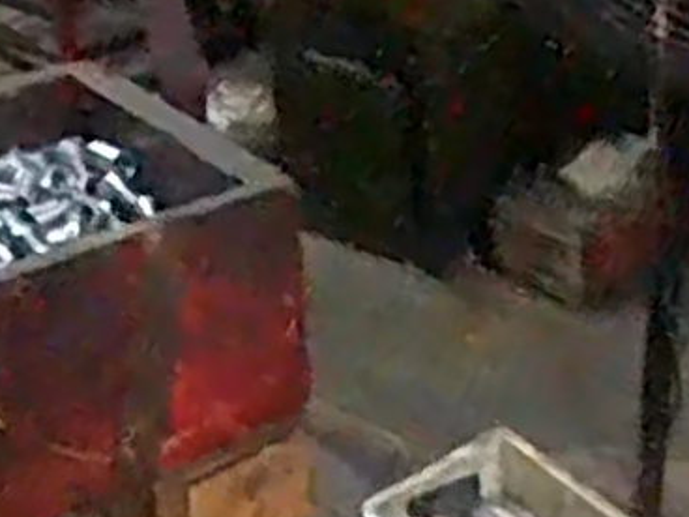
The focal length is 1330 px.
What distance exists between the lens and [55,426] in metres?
0.639

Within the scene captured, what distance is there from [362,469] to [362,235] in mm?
1558

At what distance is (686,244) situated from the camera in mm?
2735

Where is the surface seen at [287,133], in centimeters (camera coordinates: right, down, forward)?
(-12.1, -26.1, 278.7)

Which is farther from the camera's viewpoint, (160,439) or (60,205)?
(60,205)

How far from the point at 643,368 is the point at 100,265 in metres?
1.752

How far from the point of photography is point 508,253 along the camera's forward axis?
2485mm

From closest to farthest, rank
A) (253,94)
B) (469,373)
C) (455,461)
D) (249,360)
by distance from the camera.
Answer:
(249,360)
(455,461)
(469,373)
(253,94)

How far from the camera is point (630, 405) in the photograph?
7.591 feet

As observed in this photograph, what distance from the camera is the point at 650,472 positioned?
86.42 inches

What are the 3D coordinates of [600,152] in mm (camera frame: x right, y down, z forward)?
(481, -200, 2571)

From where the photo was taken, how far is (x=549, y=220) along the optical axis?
2472 millimetres

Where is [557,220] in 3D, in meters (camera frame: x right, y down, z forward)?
(0.386, -0.070, 2.479)

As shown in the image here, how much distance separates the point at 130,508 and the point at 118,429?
5.0 centimetres

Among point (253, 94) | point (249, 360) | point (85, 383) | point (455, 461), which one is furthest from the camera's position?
point (253, 94)

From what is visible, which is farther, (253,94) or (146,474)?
(253,94)

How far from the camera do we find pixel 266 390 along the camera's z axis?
0.718 m

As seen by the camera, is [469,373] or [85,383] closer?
[85,383]

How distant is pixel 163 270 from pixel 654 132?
81.19 inches

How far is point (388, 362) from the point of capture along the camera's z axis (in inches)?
94.93

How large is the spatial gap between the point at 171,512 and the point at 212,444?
0.043 meters

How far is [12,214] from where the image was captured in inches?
28.84

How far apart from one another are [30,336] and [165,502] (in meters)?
0.136
